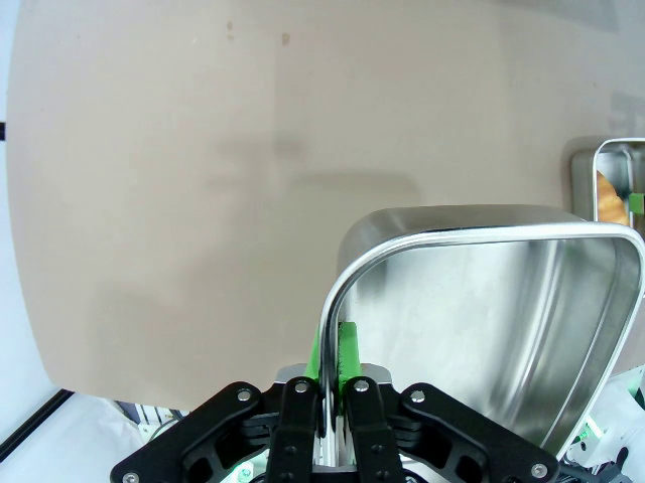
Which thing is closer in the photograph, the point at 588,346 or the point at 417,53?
the point at 588,346

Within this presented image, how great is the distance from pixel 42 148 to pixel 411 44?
0.423 m

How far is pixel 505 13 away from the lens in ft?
0.968

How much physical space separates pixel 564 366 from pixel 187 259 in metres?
0.339

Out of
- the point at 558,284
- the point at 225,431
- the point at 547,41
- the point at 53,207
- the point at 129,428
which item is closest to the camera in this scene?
the point at 225,431

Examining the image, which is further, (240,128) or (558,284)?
(240,128)

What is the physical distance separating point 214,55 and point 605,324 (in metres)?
0.377

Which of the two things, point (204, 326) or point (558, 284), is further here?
point (204, 326)

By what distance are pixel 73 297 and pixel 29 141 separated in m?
0.200

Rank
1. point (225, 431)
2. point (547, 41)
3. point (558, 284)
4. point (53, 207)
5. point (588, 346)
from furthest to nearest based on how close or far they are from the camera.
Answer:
point (53, 207) → point (547, 41) → point (558, 284) → point (588, 346) → point (225, 431)

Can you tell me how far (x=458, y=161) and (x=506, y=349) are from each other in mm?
195

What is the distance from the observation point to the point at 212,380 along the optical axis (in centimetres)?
38.7

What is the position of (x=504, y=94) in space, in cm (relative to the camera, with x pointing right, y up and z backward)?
(18.4, 15.5, -31.6)

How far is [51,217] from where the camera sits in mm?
346

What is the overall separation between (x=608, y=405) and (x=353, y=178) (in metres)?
0.670

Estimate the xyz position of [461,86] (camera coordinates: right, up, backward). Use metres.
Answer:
(0.135, 0.157, -0.315)

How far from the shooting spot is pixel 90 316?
37.2 centimetres

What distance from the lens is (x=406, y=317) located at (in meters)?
0.195

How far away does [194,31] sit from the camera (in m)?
0.304

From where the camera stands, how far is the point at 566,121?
0.319m

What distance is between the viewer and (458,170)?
0.334 m

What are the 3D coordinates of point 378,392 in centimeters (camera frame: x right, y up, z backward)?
(1.6, -4.3, -10.1)

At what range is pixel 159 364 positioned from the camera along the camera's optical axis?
38.4 cm
